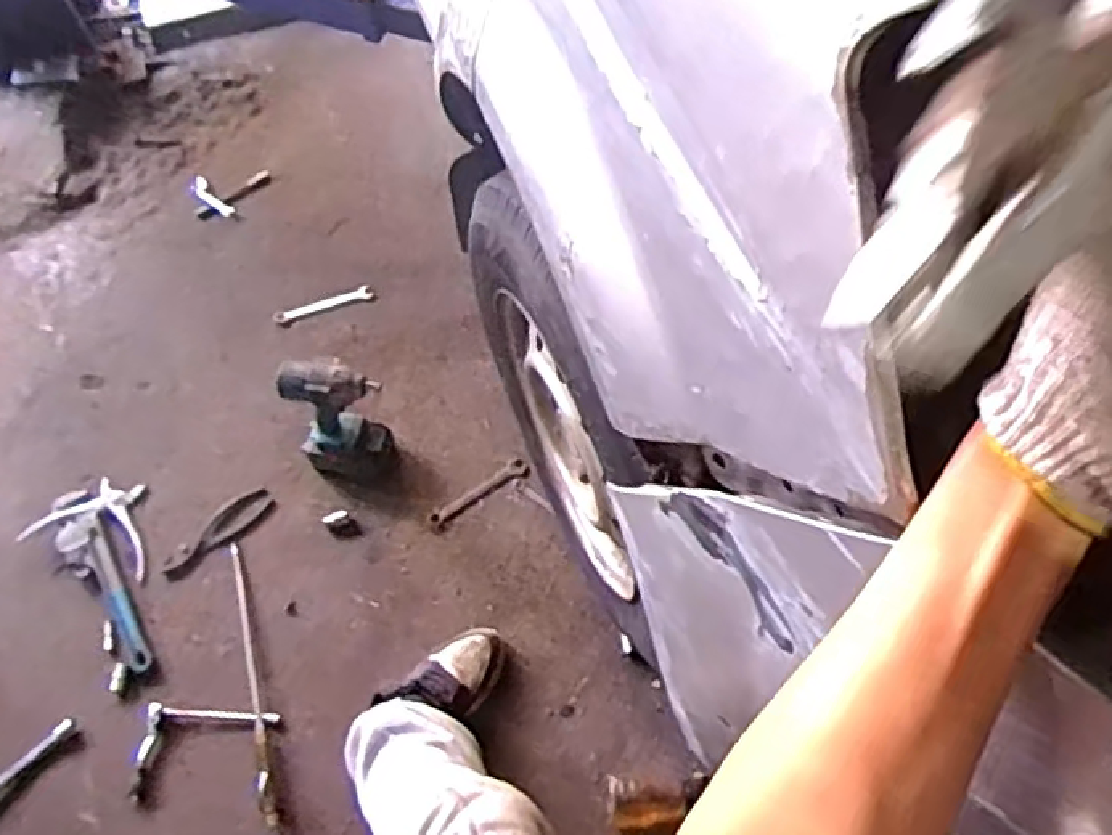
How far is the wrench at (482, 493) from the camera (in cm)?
148.0
